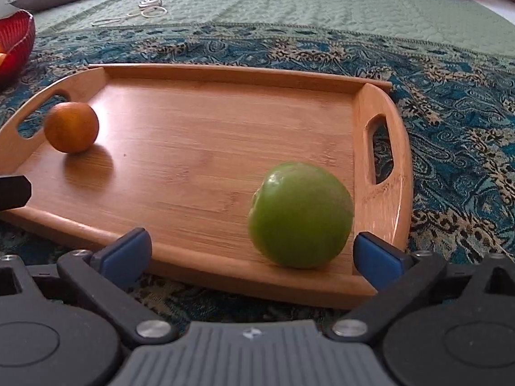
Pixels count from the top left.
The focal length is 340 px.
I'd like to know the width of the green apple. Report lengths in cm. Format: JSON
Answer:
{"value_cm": 5.2}
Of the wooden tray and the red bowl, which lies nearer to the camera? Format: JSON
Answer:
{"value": "wooden tray"}
